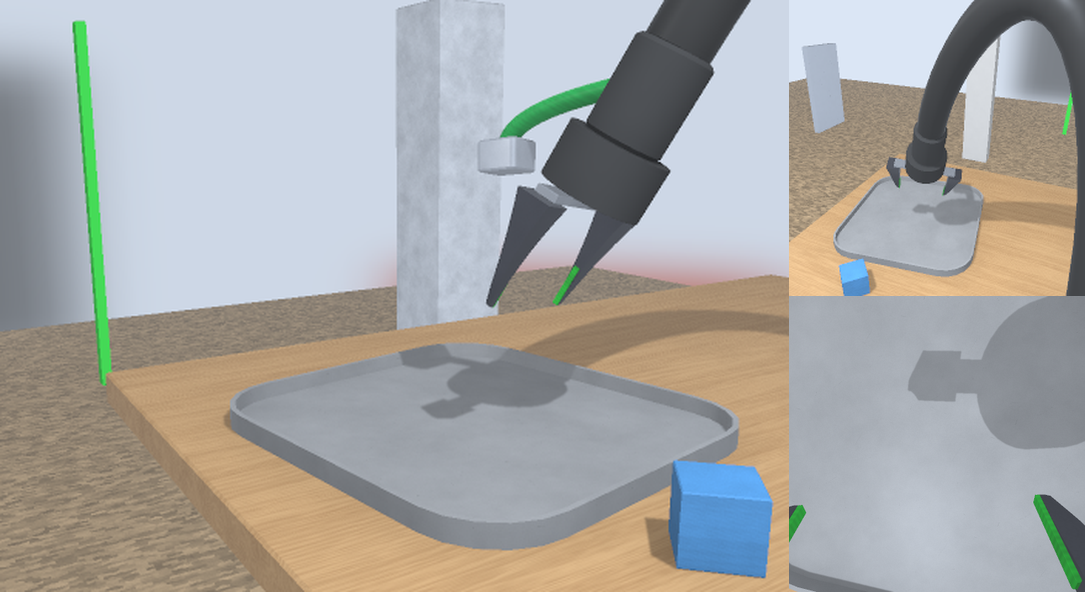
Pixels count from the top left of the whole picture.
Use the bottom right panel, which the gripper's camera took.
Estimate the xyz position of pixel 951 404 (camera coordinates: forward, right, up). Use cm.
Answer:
(17.7, 1.1, 2.9)

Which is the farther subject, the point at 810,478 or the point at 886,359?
the point at 810,478

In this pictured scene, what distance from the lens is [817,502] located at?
0.204 m

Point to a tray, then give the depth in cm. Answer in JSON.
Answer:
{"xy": [939, 435], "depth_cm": 18.1}

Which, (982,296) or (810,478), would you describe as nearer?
(982,296)

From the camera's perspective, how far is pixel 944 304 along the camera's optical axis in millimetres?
170

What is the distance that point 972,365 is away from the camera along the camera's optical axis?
6.75 inches

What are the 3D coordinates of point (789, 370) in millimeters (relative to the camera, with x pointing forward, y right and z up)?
(195, -117, 58)

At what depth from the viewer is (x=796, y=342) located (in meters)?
0.192

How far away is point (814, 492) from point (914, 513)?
0.280 feet

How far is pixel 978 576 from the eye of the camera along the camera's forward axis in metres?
0.188

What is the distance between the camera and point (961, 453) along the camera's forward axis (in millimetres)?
180

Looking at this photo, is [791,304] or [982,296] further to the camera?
[791,304]

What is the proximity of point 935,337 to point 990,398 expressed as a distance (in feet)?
0.193

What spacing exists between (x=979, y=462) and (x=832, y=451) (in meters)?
0.116

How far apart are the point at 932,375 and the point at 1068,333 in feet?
0.313

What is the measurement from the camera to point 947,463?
0.182 meters

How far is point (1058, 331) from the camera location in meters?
0.160
